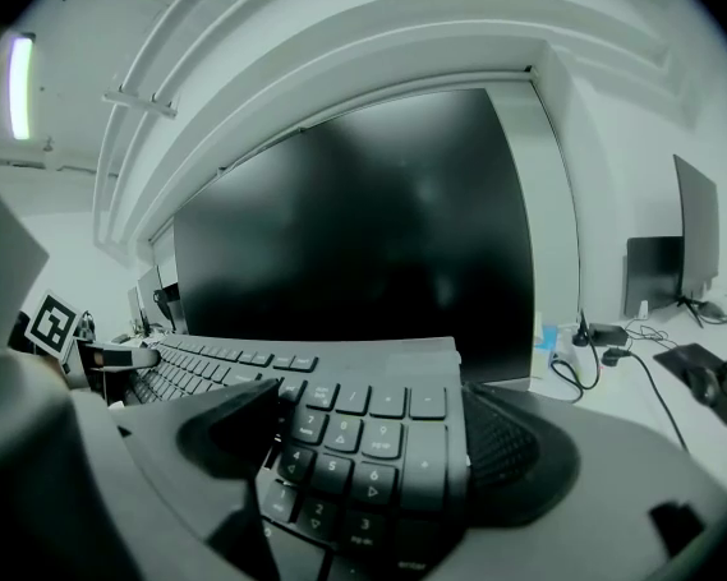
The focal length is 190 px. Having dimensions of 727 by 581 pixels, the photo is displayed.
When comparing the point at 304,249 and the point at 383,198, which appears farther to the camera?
the point at 304,249

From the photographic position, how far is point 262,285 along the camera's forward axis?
22.7 cm

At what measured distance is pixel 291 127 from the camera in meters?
0.78

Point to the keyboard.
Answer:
[362,424]

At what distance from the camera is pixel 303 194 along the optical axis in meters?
0.20

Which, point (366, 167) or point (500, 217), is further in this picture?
point (366, 167)

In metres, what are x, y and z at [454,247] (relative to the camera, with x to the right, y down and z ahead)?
(0.081, -0.039, 0.162)

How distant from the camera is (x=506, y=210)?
14.4cm

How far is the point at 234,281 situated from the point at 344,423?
0.829 ft

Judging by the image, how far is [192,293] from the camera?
28.2 centimetres

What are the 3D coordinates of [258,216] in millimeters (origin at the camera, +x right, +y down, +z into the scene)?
(-131, -92, 216)

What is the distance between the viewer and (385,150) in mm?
166

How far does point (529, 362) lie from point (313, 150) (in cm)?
32.2

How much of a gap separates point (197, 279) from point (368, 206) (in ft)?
1.01

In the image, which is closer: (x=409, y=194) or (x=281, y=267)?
(x=409, y=194)

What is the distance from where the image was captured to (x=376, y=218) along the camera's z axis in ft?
0.58

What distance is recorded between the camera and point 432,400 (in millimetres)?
72

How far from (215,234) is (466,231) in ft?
1.08
